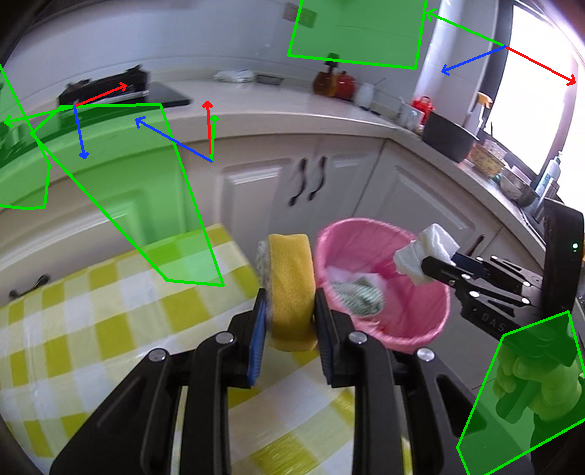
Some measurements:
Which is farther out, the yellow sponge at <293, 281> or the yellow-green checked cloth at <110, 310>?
The yellow-green checked cloth.
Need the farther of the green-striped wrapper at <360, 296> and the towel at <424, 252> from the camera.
The green-striped wrapper.
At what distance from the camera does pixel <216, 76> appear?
Approx. 22.6 inches.
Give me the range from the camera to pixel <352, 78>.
Approx. 30.1 inches.
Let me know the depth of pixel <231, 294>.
Approx. 11.9 inches.
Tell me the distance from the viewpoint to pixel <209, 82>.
Approx. 21.8 inches.
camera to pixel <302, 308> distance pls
Approx. 4.4 inches.
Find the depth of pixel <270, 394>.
Approx. 8.2 inches.
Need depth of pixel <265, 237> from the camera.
Approx. 22.7 inches.
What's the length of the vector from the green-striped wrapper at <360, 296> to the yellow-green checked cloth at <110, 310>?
Approx. 14.4 inches.
